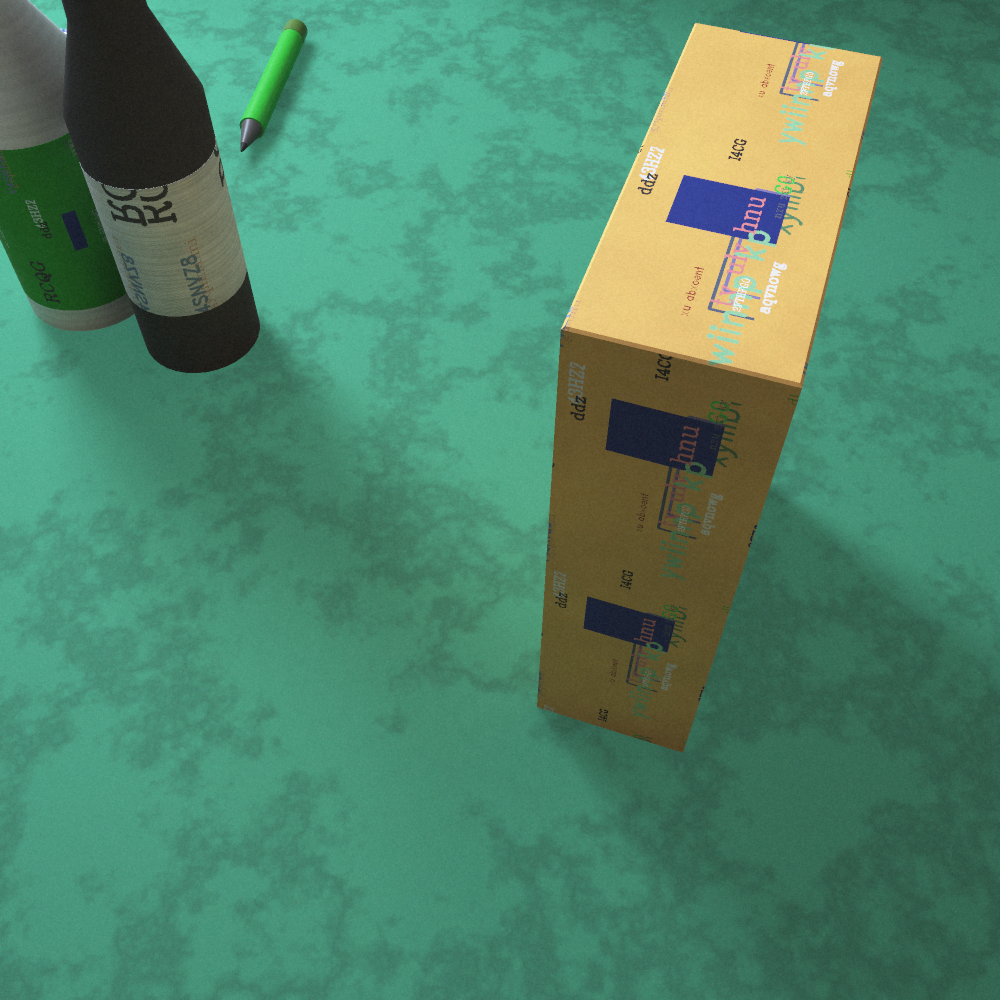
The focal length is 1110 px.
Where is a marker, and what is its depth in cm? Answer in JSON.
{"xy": [272, 82], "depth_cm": 69.7}
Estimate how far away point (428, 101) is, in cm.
70.9
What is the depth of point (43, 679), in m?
0.464
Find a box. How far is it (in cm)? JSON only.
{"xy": [690, 370], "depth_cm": 27.8}
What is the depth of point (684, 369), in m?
0.278
